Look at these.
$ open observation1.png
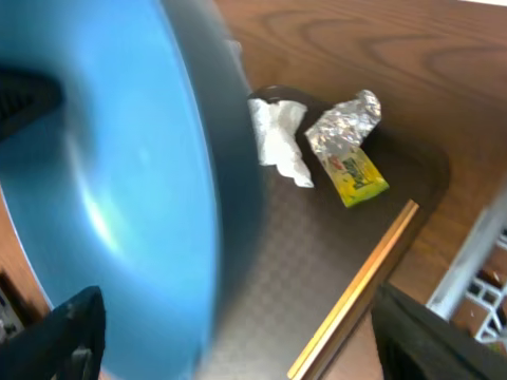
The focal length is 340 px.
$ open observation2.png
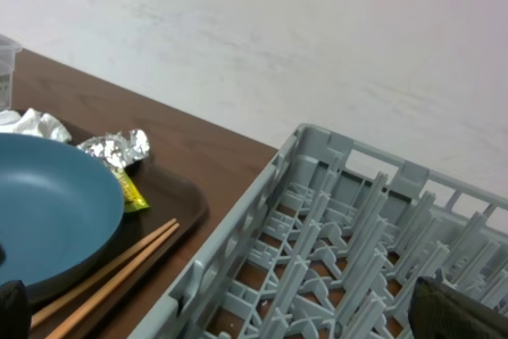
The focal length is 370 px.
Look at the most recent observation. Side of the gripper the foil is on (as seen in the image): left
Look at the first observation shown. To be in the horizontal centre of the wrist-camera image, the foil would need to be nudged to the left.
